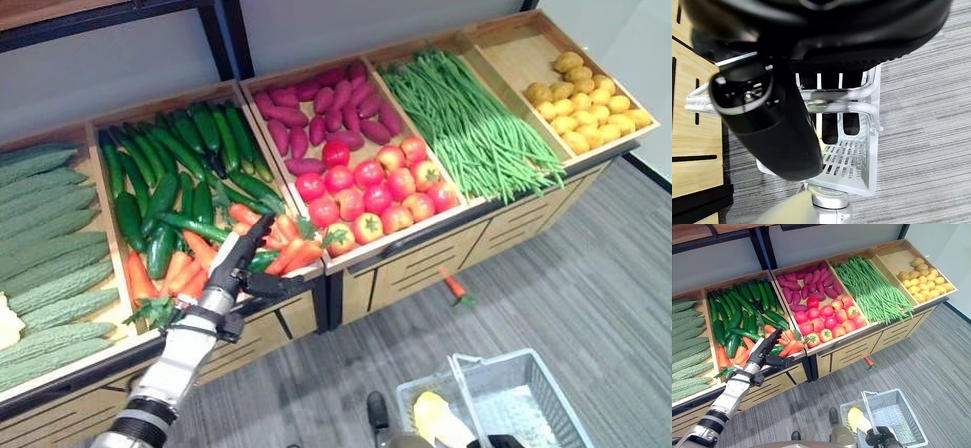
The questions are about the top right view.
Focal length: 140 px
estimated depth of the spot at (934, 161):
527 millimetres
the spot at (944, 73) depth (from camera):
588 millimetres
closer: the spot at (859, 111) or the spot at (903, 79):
the spot at (859, 111)
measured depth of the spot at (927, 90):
583 millimetres
